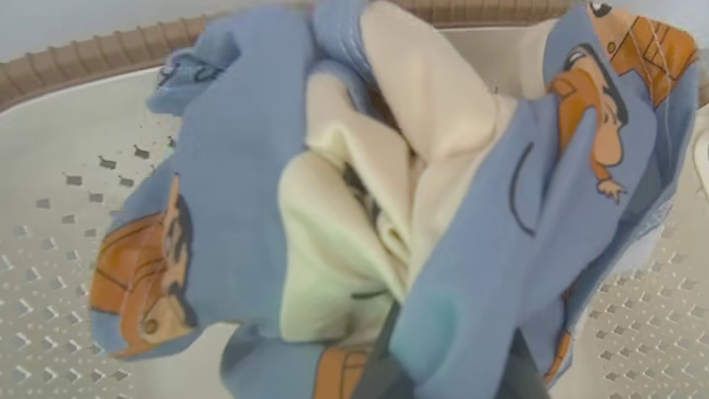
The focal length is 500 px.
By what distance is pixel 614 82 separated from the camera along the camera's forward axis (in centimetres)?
9.7

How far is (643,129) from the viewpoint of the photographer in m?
0.10

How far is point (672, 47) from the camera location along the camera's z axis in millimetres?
113

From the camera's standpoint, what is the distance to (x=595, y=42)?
10.6 centimetres

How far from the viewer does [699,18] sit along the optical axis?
0.958 ft

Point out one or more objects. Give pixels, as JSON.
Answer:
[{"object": "clothes", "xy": [467, 222]}]
